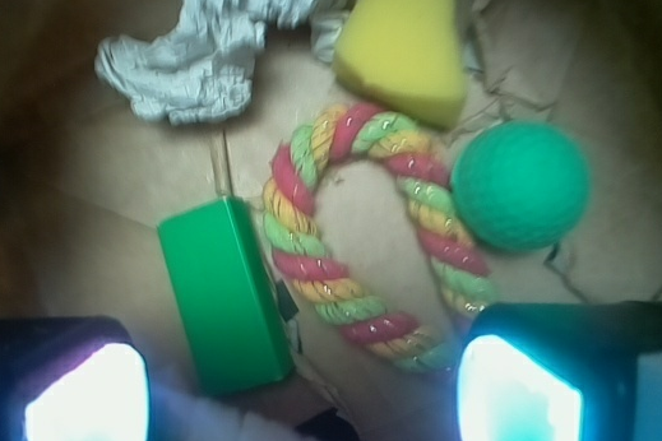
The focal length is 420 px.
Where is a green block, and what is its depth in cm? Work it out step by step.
Location: (222, 283)
Opposite edges: (200, 207), (250, 386)
Size in pixels = √((250 − 200)² + (386 − 207)²) = 186 px
Real size ≈ 6.1 cm
Distance = focal length × real size / size in pixels = 420 × 6.1 / 186 = 13.8 cm
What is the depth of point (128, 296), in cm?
16.2
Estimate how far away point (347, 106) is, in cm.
15.1
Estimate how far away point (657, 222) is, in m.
0.142
